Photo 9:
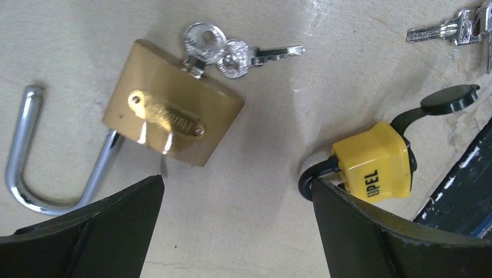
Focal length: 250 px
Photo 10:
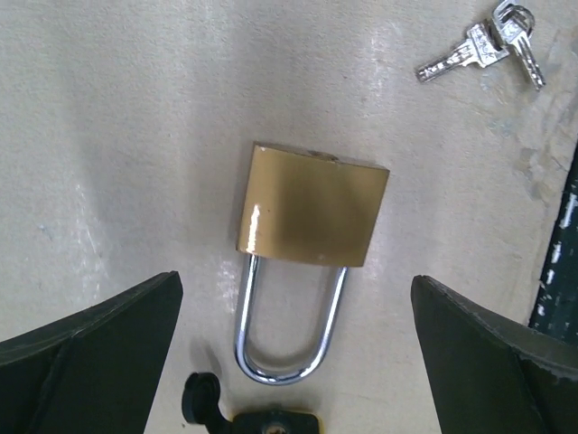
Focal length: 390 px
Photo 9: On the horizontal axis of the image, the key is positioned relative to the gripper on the right.
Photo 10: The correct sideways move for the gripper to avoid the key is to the left.
